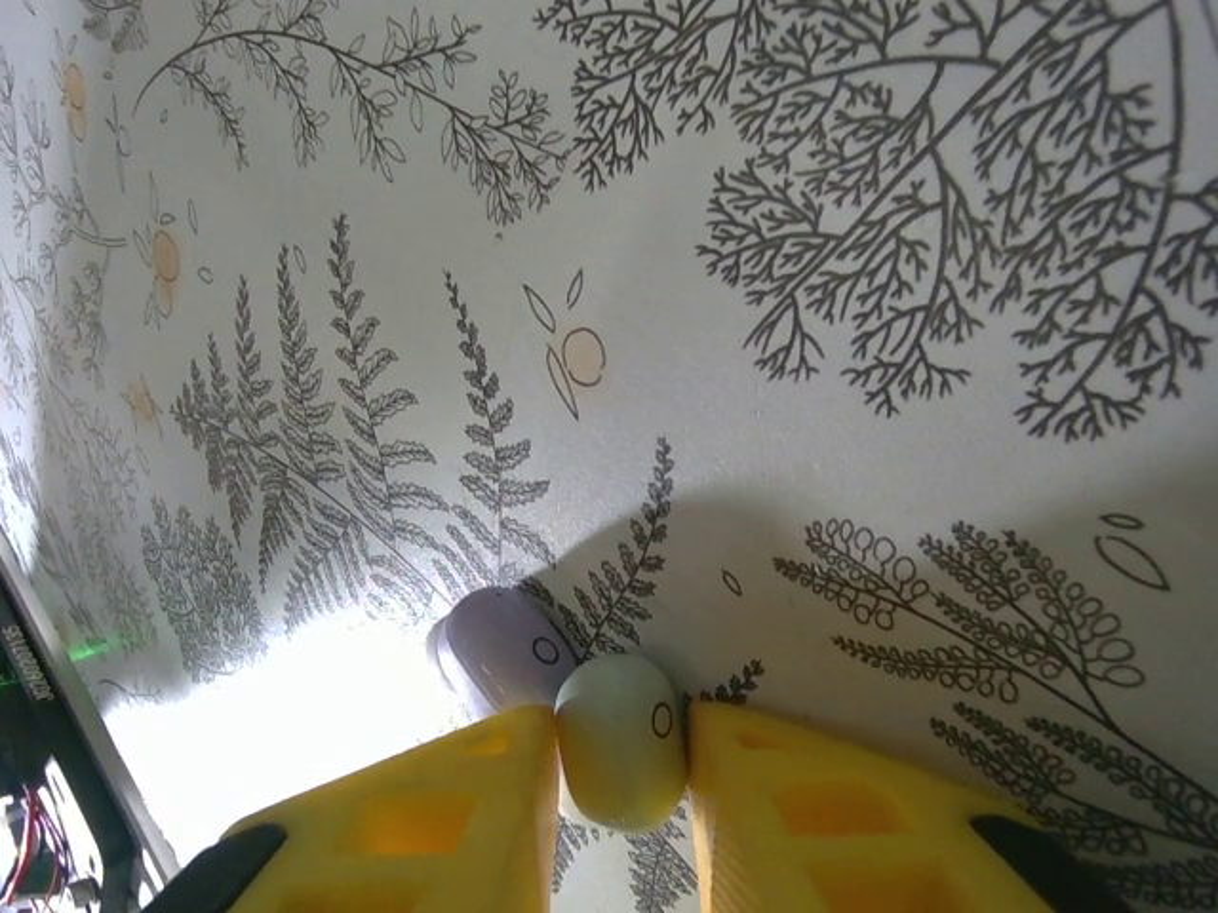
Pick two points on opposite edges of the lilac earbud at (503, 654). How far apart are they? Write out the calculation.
Real size ≈ 1.7 cm
Edge pixels: (459, 695), (550, 611)
Size in the image = √((550 − 459)² + (695 − 611)²) = 124 px
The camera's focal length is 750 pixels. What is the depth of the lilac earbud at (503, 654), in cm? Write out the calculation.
Depth = focal length × real size ÷ size in the image = 750 × 1.7 ÷ 124 = 10.3 cm
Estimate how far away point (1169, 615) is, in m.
0.061
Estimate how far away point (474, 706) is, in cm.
10.1
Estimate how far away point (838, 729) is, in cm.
8.2
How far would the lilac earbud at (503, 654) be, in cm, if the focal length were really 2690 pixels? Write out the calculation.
Depth = focal length × real size ÷ size in the image = 2690 × 1.7 ÷ 124 = 36.9 cm
